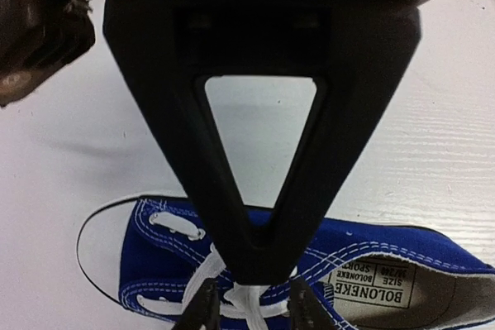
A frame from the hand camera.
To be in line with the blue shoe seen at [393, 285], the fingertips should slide 0.08 m right.
